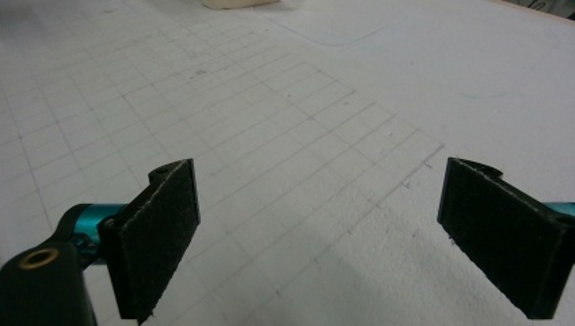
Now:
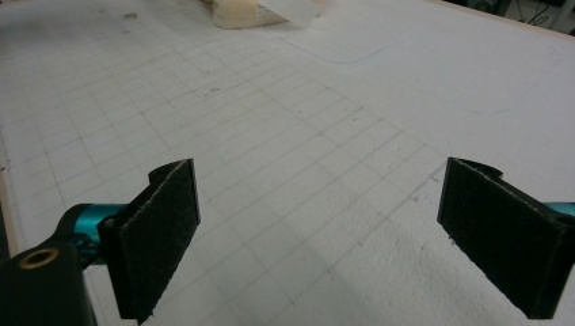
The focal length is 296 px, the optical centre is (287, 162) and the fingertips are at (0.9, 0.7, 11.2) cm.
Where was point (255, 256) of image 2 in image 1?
[239, 244]
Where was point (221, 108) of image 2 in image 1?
[207, 92]
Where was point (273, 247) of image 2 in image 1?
[258, 236]
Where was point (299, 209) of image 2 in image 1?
[286, 196]
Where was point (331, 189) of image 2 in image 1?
[320, 175]
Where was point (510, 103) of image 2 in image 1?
[506, 88]
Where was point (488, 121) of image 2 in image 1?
[484, 106]
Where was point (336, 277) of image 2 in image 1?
[324, 267]
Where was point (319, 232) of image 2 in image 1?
[307, 220]
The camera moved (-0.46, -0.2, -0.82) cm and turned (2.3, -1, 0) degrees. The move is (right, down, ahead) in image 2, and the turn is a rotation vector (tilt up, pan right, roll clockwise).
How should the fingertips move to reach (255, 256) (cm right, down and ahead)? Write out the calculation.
In image 1: (239, 244)
Lens distortion: small
Corrected for the turn = (239, 244) rotated by (-2.3, 1, 0) degrees = (244, 257)
Disparity in x = 244 - 255 = -11 px
Pixels from centre = 244 - 287 = -43 px
Depth = (focal length × move right - pixels from centre × move ahead) / disparity = (296 × (-0.46) - (-43) × (-0.82)) / (-11) = (-136.16 - 35.26) / (-11) = -171.42 / (-11) = 15.6 cm
Right of the camera = (x - centre x) × depth / focal length = (255 - 287) × 15.6 / 296 = -1.7 cm
Down from the camera = (y - centre y) × depth / focal length = (256 - 162) × 15.6 / 296 = 5.0 cm
From the fingertips = (right, down, depth) - fingertips = (-1.7, 5.0, 15.6) - (0.9, 0.7, 11.2) = (-2.6, 4.3, 4.4) cm
Between the fingers? no
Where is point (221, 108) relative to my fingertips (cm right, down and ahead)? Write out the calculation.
In image 1: (207, 92)
Lens distortion: small
Corrected for the turn = (207, 92) rotated by (-2.3, 1, 0) degrees = (213, 105)
Disparity in x = 213 - 221 = -8 px, too small to triangulate
Depth by eye ≈ 24.5 cm
Right of the camera = (x - centre x) × depth / focal length = (221 - 287) × 24.5 / 296 = -5.5 cm
Down from the camera = (y - centre y) × depth / focal length = (108 - 162) × 24.5 / 296 = -4.5 cm
From the fingertips = (right, down, depth) - fingertips = (-5.5, -4.5, 24.5) - (0.9, 0.7, 11.2) = (-6.4, -5.2, 13.3) cm
Between the fingers? no
